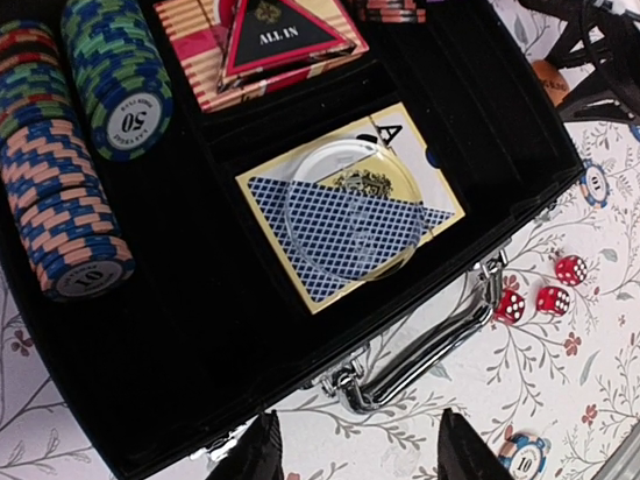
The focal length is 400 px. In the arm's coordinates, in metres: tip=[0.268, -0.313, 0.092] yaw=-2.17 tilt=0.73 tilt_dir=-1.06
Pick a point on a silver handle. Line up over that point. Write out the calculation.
Silver handle: at (428, 350)
Spot straight below the gripper: (309, 391)
Error right in the image ≈ 0.068 m
Error up in the image ≈ 0.010 m
Image right, in the arm's axes = (cos(yaw), sin(yaw)) = (cos(-2.17), sin(-2.17)) = (-0.564, -0.826)
Image up, in the arm's axes = (-sin(yaw), cos(yaw)) = (0.826, -0.564)
Move = error right × image right + error up × image up = 0.068 × (-0.564, -0.826) + 0.010 × (0.826, -0.564) = (-0.030, -0.062) m
Goal = tip + move = (0.268, -0.313) + (-0.030, -0.062) = (0.238, -0.375) m
Length of the move = √((-0.030)² + (-0.062)²) = 0.069 m
Lined up to begin with (within 0.02 m)? 0.069 ≥ 0.02, so no
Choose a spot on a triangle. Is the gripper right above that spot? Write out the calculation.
Triangle: at (276, 35)
Spot straight below the gripper: (309, 391)
Error right in the image ≈ -0.021 m
Error up in the image ≈ 0.148 m
Image right, in the arm's axes = (cos(yaw), sin(yaw)) = (cos(-2.17), sin(-2.17)) = (-0.564, -0.826)
Image up, in the arm's axes = (-sin(yaw), cos(yaw)) = (0.826, -0.564)
Move = error right × image right + error up × image up = -0.021 × (-0.564, -0.826) + 0.148 × (0.826, -0.564) = (0.134, -0.066) m
Goal = tip + move = (0.268, -0.313) + (0.134, -0.066) = (0.402, -0.379) m
Length of the move = √(0.134² + (-0.066)²) = 0.149 m
Lined up (within 0.02 m)? 0.149 ≥ 0.02, so no
